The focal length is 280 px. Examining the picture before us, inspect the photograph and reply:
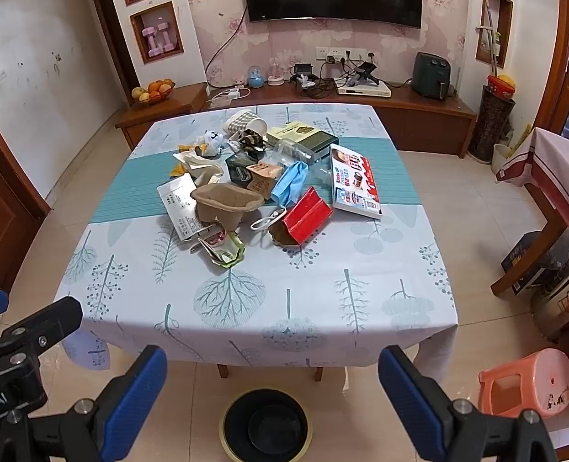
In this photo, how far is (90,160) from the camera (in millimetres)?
2124

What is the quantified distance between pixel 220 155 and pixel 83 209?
1.666 metres

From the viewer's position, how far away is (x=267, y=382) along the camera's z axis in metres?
0.863

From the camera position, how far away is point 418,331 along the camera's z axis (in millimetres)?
318

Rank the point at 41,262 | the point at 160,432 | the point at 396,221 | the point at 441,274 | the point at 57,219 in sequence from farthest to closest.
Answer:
the point at 57,219 → the point at 41,262 → the point at 160,432 → the point at 396,221 → the point at 441,274

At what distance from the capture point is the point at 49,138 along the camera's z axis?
1.708 m

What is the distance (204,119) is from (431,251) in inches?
26.59

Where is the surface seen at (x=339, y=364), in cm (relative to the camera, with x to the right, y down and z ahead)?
(9.3, 21.5, 41.3)

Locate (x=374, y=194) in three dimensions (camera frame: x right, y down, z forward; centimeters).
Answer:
(15.3, -6.4, 45.8)

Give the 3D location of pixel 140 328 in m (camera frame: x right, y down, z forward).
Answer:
(-0.209, 0.136, 0.348)

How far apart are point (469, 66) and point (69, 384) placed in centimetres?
302.3

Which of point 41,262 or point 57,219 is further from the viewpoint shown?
point 57,219

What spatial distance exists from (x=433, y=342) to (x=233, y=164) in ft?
1.451

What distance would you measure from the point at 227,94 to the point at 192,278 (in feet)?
5.144

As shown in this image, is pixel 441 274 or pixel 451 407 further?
pixel 441 274

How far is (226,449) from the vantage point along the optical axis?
52.6 cm

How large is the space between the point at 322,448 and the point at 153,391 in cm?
88.9

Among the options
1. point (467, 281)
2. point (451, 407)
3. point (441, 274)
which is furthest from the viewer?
point (467, 281)

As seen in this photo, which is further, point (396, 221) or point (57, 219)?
point (57, 219)

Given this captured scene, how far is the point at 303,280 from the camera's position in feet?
1.222

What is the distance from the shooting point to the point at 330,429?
0.738 meters

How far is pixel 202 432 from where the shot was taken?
74.5 centimetres

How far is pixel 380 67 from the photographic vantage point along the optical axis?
1.638m
